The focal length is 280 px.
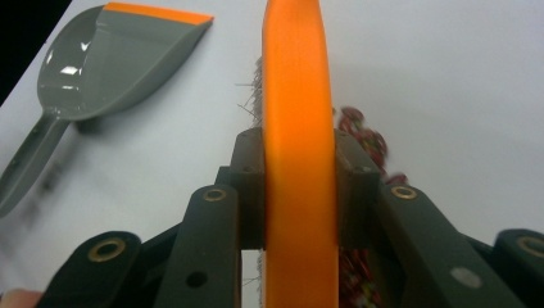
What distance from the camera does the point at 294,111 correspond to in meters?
0.076

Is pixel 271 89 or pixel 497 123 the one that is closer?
pixel 271 89

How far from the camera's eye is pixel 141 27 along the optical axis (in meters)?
0.299

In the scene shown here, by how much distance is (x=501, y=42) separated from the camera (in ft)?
0.545

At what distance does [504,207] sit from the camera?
14.1cm

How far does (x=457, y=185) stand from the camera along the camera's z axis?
0.497ft

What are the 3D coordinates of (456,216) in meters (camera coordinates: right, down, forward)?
(0.098, 0.033, 0.147)

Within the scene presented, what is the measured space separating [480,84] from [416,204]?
0.141 m

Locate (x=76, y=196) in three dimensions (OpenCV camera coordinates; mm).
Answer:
(-184, 41, 261)

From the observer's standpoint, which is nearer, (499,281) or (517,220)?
(499,281)

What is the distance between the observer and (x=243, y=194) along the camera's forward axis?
0.249 ft

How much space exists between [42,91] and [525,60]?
1.290ft

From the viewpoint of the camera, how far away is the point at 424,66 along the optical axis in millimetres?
179

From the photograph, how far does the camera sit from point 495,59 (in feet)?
0.539

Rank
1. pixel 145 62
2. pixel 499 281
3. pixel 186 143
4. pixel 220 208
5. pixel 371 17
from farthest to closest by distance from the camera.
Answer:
pixel 145 62 → pixel 186 143 → pixel 371 17 → pixel 220 208 → pixel 499 281

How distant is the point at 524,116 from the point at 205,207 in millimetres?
177

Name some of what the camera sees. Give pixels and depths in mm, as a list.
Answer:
- grey dustpan [109, 64]: 303 mm
- orange-handled brush [299, 127]: 75 mm
